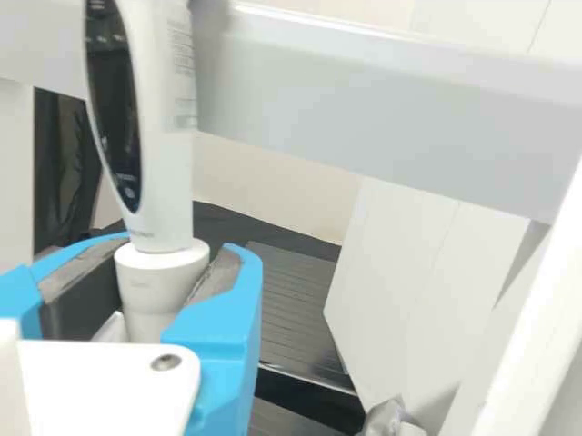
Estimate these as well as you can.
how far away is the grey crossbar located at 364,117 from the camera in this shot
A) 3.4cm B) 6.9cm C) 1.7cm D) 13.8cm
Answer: D
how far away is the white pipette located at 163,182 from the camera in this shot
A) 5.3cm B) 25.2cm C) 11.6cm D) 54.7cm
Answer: C
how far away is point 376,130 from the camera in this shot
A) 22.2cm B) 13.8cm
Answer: B
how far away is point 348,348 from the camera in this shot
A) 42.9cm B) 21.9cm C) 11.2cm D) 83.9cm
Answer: A
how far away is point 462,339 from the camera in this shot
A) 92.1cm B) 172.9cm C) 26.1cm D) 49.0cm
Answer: C
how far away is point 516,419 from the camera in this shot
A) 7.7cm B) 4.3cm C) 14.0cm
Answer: C
